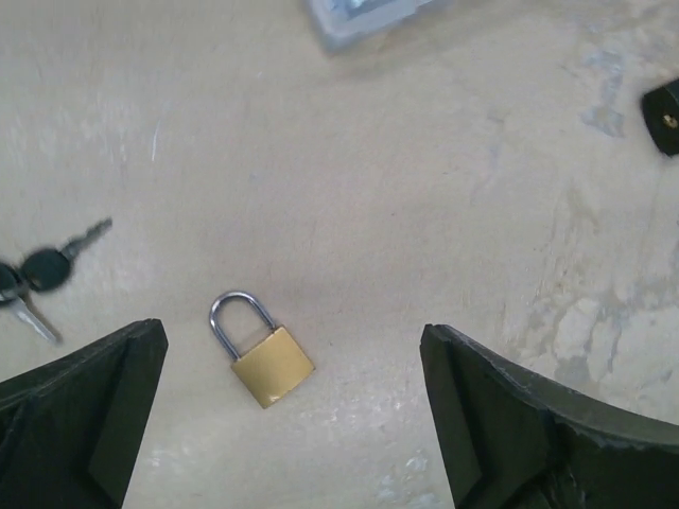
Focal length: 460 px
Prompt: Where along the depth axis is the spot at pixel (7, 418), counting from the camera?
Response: Around 7.0 centimetres.

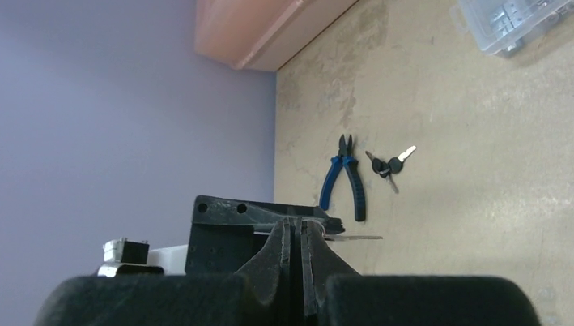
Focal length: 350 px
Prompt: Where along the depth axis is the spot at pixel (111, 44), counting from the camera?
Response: Around 75.2 centimetres.

